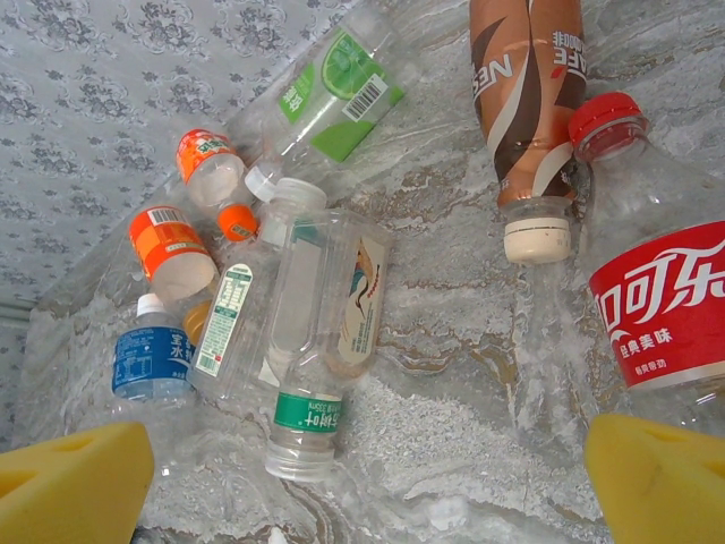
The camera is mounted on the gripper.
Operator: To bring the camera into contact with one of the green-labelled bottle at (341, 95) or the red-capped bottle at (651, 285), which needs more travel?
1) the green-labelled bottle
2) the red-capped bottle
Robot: 1
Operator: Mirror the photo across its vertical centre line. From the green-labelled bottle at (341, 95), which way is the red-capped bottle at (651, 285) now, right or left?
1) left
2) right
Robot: 1
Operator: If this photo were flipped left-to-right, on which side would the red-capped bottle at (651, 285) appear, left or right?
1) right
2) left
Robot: 2
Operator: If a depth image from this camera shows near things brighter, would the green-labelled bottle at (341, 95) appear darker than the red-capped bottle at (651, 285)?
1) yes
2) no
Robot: 1
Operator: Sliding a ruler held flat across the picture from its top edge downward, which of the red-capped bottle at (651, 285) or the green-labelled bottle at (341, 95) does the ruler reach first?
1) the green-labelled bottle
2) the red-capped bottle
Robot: 1
